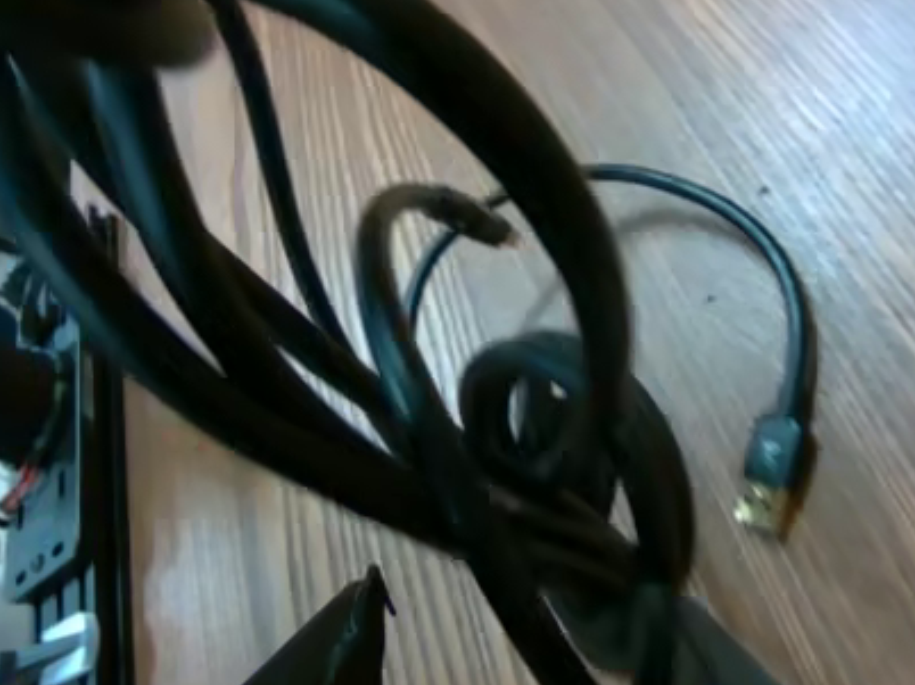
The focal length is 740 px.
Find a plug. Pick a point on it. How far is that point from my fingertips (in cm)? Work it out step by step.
Where the fingertips would meet: at (516, 619), depth ≈ 9.5 cm
Plug: at (781, 444), depth ≈ 20.7 cm
Forward = object depth - fingertip depth = 20.7 - 9.5 = 11.2 cm
Right of the fingertips ≈ 7.4 cm
Down from the fingertips ≈ -0.8 cm
Total distance = √(forward² + right² + down²) = √(11.2² + 7.4² + (-0.8)²) = 13.4 cm
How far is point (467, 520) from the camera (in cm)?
8.6
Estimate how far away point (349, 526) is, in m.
0.293
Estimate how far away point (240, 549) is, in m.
0.325
